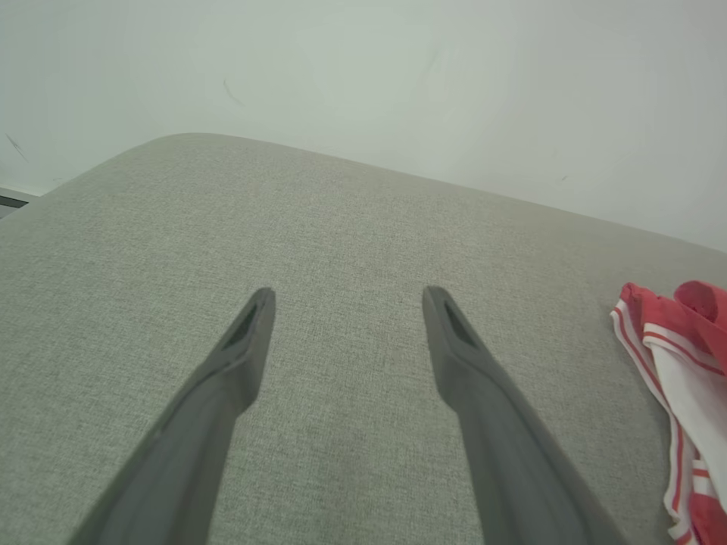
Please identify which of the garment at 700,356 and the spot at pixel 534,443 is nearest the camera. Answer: The spot at pixel 534,443.
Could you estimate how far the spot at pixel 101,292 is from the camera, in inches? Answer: 8.9 in.
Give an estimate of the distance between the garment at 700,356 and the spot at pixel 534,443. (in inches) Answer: 9.9 in.
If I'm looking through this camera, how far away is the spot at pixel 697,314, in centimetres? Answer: 23.7 cm.
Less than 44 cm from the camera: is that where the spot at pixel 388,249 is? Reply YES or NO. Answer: YES.
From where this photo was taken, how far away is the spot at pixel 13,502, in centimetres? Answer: 13.7 cm.
